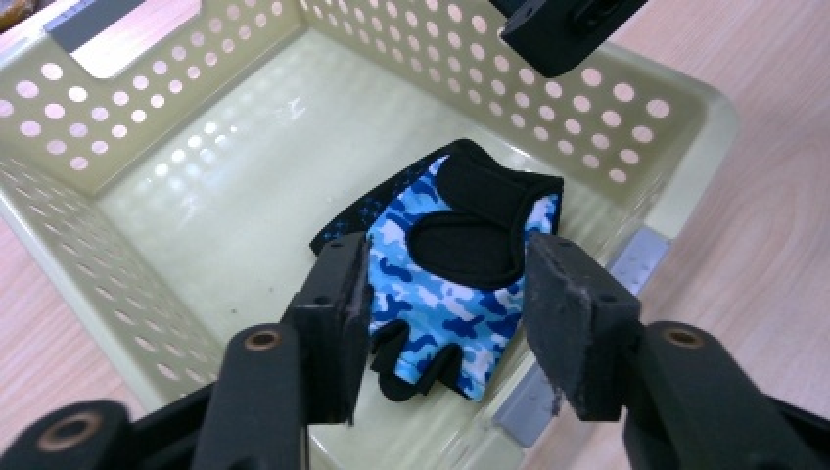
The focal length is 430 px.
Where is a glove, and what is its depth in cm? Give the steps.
Location: (451, 218)
Endpoints: (378, 372), (472, 144)
Apparent size = √((472 - 378)² + (372 - 144)²) = 247 px
Real size ≈ 12.2 cm
Distance from the camera = focal length · real size / apparent size = 430 · 12.2 / 247 = 21.2 cm
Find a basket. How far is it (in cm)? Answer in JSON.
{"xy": [183, 163], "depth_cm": 27.5}
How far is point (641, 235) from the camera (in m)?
0.132
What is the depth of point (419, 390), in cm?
18.8
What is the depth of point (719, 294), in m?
0.200
